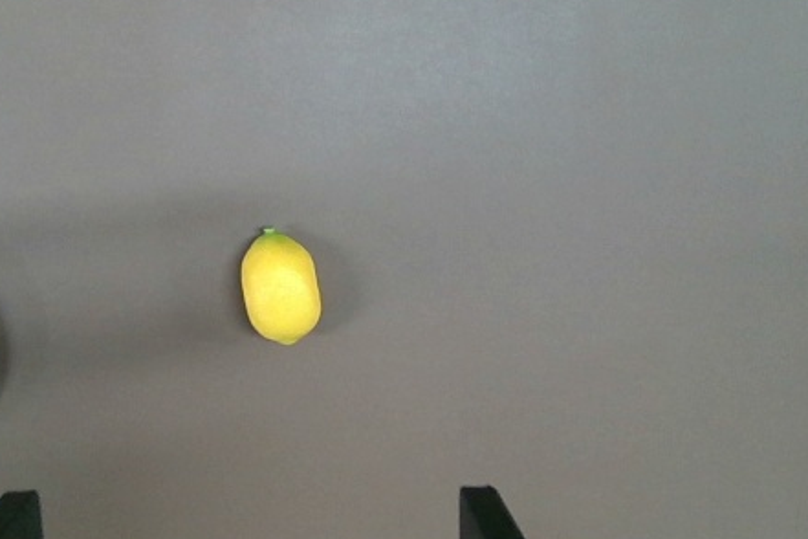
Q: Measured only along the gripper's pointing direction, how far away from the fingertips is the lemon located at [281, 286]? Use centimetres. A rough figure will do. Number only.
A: 37
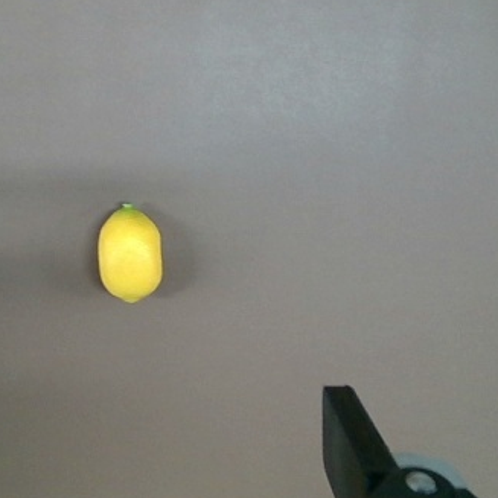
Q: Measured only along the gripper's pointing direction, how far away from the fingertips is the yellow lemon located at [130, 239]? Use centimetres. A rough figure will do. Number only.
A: 37
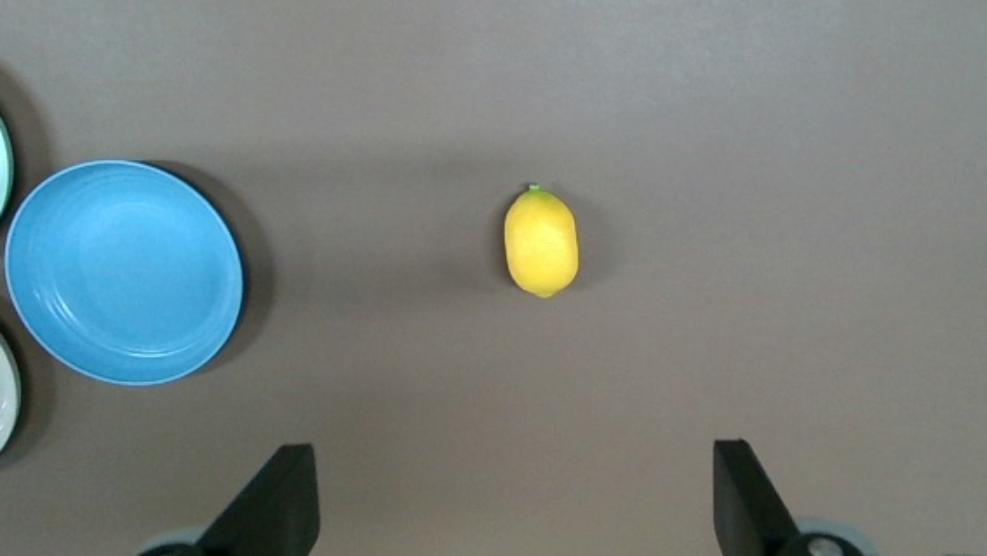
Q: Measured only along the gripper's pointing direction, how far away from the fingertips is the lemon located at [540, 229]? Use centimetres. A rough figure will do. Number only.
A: 37
